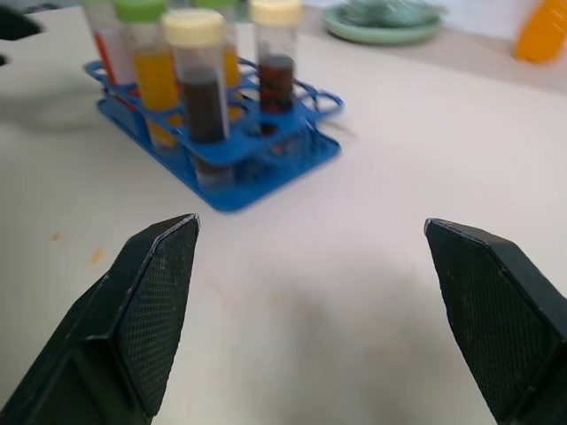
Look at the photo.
Tell me if pixel column 209, row 162 is nearer to the camera than 4 inches. (Y/N) Answer: N.
Depth estimate for pixel column 275, row 30, please. Answer: 9 inches.
how far is pixel column 466, row 311 from pixel column 275, row 30 in real life Answer: 8 inches.
Of pixel column 301, row 293 and pixel column 283, row 112, which sits deeper in the scene? Answer: Pixel column 283, row 112.
